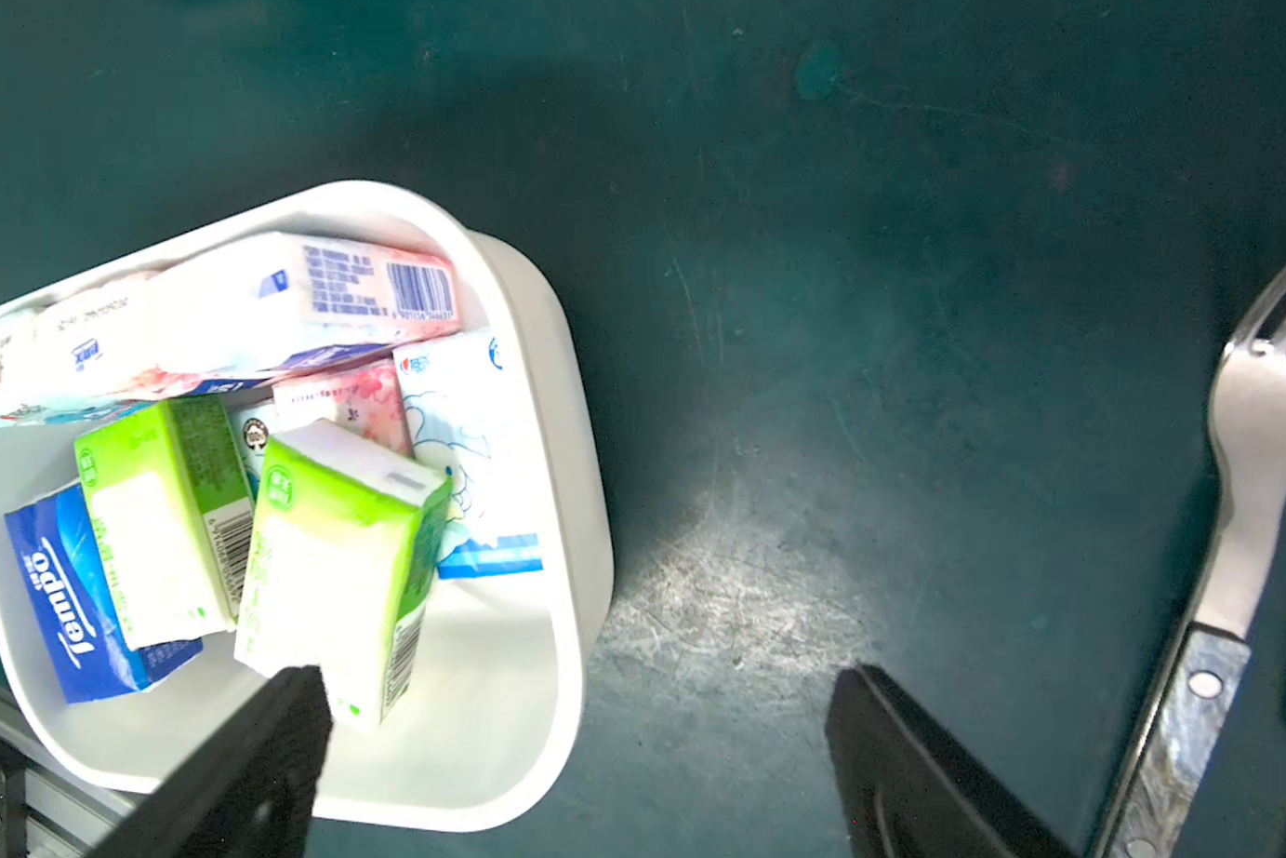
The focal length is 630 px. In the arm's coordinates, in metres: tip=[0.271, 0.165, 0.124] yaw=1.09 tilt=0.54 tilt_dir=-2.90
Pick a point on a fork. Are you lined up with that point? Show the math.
Fork: at (1277, 429)
Spot straight below the gripper: (702, 505)
Error right in the image ≈ 0.136 m
Error up in the image ≈ 0.034 m
Image right, in the arm's axes = (cos(yaw), sin(yaw)) = (cos(1.09), sin(1.09)) = (0.462, 0.887)
Image up, in the arm's axes = (-sin(yaw), cos(yaw)) = (-0.887, 0.462)
Move = error right * image right + error up * image up = 0.136 * (0.462, 0.887) + 0.034 * (-0.887, 0.462) = (0.033, 0.136) m
Goal = tip + move = (0.271, 0.165) + (0.033, 0.136) = (0.304, 0.301) m
Distance to move = sqrt(0.033^2 + 0.136^2) = 0.140 m
Lined up (within 0.02 m)? 0.140 >= 0.02, so no
